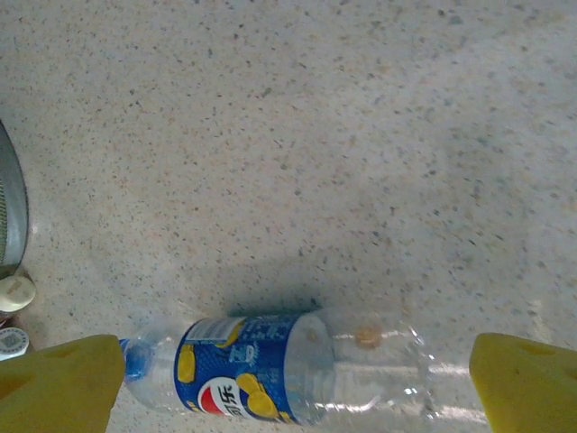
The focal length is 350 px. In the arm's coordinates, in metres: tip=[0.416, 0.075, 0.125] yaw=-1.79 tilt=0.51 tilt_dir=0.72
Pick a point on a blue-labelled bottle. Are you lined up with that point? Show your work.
Blue-labelled bottle: pixel (303, 382)
Where the gripper would land: (379, 251)
Error right in the image ≈ -0.027 m
Error up in the image ≈ -0.059 m
Image right, in the arm's axes = (cos(yaw), sin(yaw)) = (cos(-1.79), sin(-1.79)) = (-0.217, -0.976)
Image up, in the arm's axes = (-sin(yaw), cos(yaw)) = (0.976, -0.217)
Move = error right · image right + error up · image up = -0.027 · (-0.217, -0.976) + (-0.059) · (0.976, -0.217) = (-0.052, 0.039) m
Goal = tip + move = (0.416, 0.075) + (-0.052, 0.039) = (0.364, 0.114) m
Length of the move = √((-0.052)² + 0.039²) = 0.065 m
Lined up (within 0.02 m)? 0.065 ≥ 0.02, so no
